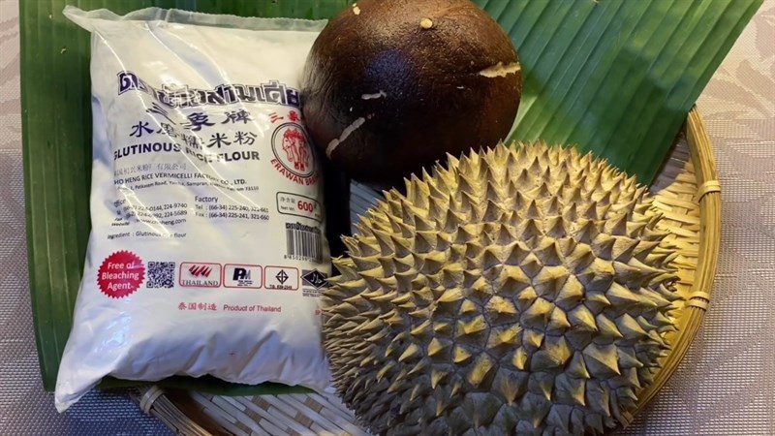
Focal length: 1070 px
Q: Between the plastic bag of flour located at (198, 204) and the red label located at (120, 274), how far is it?
A: 2.4 inches
Q: Camera distance of the plastic bag of flour?
A: 25.5 inches
Q: Could you figure out which of the red label and the spot at (576, 254) is farther away?
A: The red label
Q: Which of the spot at (499, 348) or the spot at (148, 303) is the shorter distance from the camera?
A: The spot at (499, 348)
Q: distance camera the spot at (380, 74)
A: 25.3 inches
